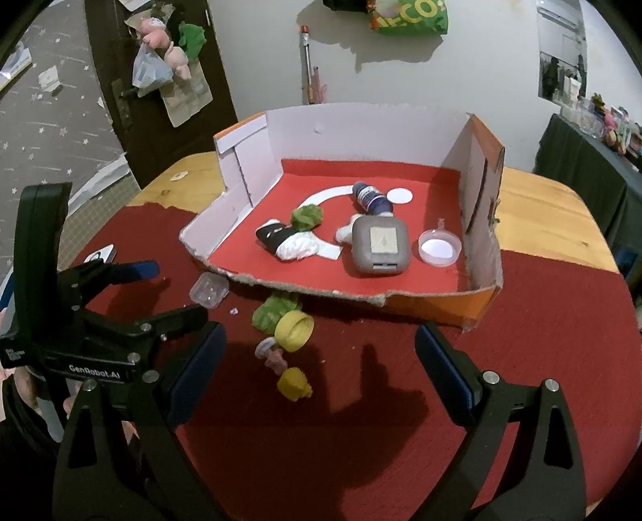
Query: From the camera, how far is point column 465, row 237?
Result: 22.2 centimeters
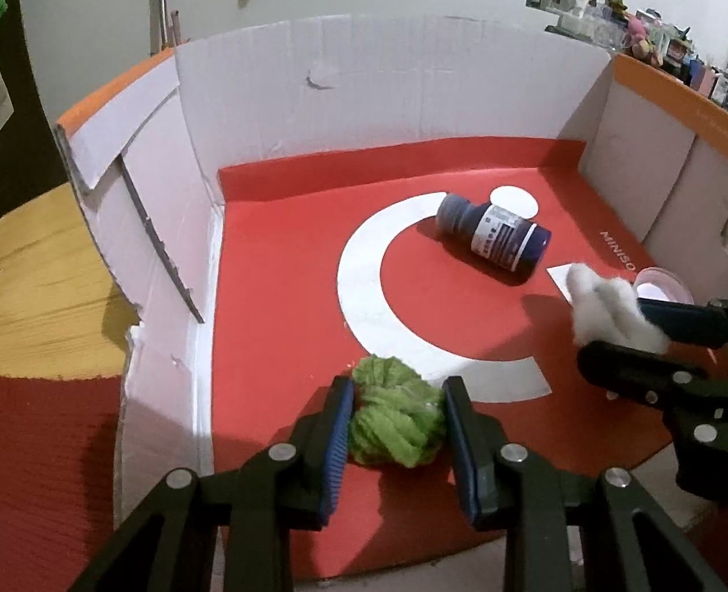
Query: From the camera, how far is point column 495, row 153?
Result: 21.3 centimeters
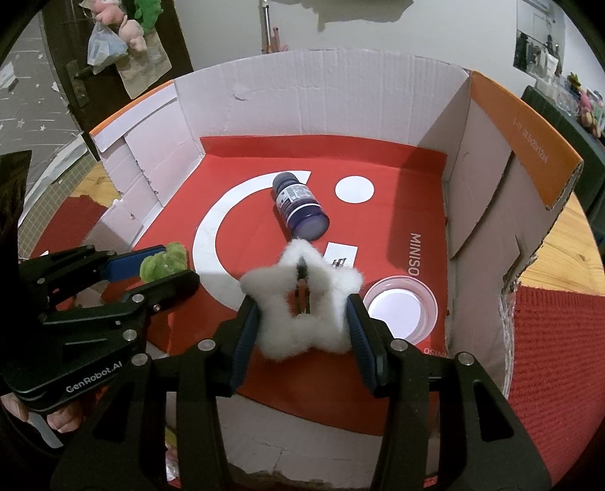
Query: From the camera, how far is point column 205, row 289?
Result: 14.8 centimeters
